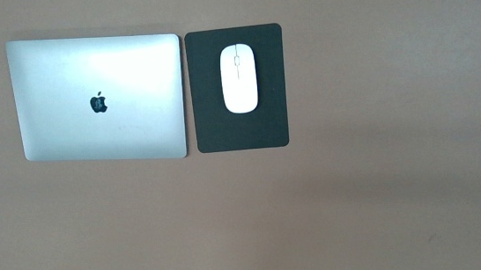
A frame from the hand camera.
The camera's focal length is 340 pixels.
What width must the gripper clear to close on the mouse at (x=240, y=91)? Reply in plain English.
A grasp on the mouse at (x=240, y=91) requires a jaw opening of about 5.9 cm.

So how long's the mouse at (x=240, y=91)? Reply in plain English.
Judging from the image, the mouse at (x=240, y=91) is about 11.3 cm long.

